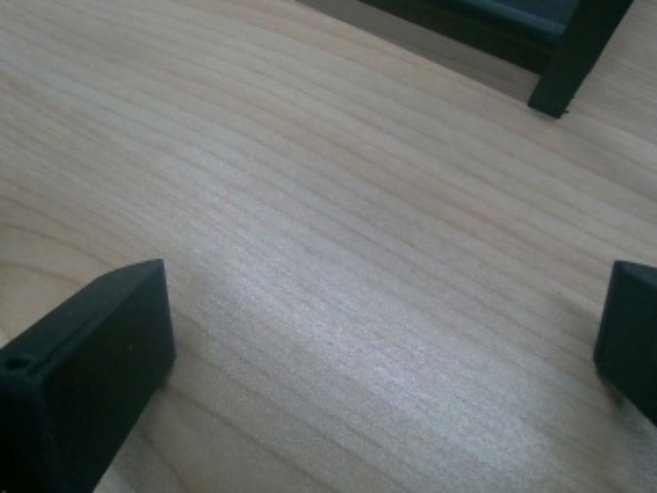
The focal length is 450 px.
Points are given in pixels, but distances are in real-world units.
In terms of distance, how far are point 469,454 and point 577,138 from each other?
10.9 cm

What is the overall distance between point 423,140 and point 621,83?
8.0cm

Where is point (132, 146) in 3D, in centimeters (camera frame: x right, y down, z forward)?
(-6.5, -3.3, 15.1)

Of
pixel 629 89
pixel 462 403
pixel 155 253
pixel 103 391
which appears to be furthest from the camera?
pixel 629 89

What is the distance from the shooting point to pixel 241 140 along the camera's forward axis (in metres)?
0.151

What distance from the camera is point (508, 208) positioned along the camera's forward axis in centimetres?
13.6

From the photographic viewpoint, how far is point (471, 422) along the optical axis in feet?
0.357

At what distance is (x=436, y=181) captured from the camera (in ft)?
0.465

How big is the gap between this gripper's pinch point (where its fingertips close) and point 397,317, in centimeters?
1.7

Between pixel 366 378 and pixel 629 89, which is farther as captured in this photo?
pixel 629 89

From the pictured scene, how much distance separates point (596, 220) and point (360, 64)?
9.8 cm

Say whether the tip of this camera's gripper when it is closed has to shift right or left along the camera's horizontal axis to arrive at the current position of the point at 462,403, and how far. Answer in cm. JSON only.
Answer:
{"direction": "right", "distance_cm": 2.1}

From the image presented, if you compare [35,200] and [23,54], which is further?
[23,54]

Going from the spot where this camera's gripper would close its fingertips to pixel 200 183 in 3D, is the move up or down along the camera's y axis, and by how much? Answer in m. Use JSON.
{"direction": "up", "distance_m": 0.026}

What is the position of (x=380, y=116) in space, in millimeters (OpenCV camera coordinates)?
(18, -45, 155)

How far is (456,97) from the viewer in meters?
0.158

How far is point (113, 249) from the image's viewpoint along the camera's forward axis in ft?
0.438

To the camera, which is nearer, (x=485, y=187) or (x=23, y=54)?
(x=485, y=187)

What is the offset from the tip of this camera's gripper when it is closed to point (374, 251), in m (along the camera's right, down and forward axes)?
(0.001, -0.005, 0.019)

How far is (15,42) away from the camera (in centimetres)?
17.7

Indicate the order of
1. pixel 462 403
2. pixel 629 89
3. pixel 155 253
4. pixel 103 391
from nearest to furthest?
pixel 103 391 → pixel 462 403 → pixel 155 253 → pixel 629 89

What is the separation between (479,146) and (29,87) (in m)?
0.162

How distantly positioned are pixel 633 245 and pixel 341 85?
0.109 metres

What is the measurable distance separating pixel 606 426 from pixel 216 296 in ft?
0.347

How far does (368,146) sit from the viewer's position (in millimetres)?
149

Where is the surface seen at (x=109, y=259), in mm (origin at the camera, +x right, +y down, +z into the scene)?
(-64, 4, 132)

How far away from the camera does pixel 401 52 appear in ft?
0.554
